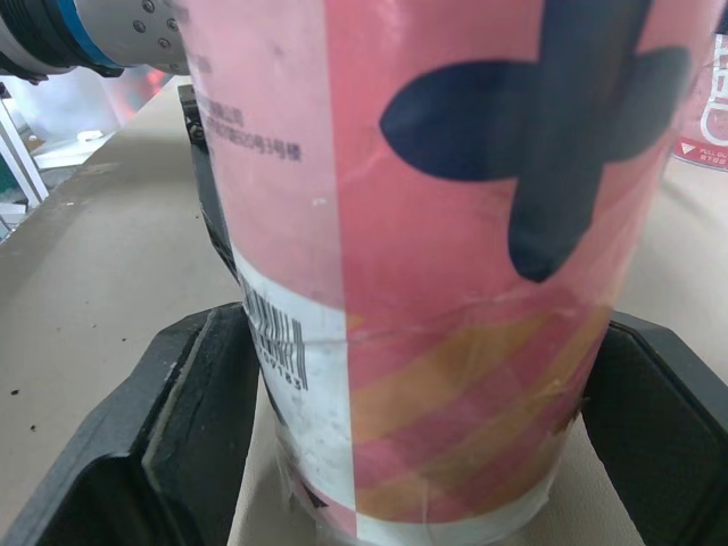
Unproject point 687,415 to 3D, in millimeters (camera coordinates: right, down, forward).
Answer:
(44, 19, 60)

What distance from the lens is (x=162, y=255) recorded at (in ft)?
0.525

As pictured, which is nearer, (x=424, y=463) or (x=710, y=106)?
(x=424, y=463)

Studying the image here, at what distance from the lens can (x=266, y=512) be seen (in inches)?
3.34

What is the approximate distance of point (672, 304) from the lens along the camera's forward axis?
12.8 centimetres

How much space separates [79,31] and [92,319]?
15.5cm

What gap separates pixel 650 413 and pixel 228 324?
6.8 centimetres

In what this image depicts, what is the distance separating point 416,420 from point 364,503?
0.020 metres

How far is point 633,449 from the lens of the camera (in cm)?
7.1

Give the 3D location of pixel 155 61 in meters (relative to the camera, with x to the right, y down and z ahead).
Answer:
(-0.104, -0.104, 0.218)

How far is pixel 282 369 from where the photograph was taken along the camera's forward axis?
61mm

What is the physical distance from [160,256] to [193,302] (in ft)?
0.110

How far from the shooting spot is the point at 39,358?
12.1 cm

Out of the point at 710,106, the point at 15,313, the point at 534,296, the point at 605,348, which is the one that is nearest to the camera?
the point at 534,296

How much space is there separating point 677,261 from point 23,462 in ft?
0.621

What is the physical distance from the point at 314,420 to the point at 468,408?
21 mm

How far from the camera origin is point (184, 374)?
6.4 centimetres

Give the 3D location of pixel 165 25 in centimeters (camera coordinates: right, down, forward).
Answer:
(-9.1, -11.2, 19.9)

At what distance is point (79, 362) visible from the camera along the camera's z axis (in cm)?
11.9

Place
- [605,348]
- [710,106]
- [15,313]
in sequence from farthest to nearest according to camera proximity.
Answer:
[710,106] > [15,313] > [605,348]

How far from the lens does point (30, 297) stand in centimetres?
14.4

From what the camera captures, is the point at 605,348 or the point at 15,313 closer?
the point at 605,348

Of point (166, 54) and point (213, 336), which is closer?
point (213, 336)
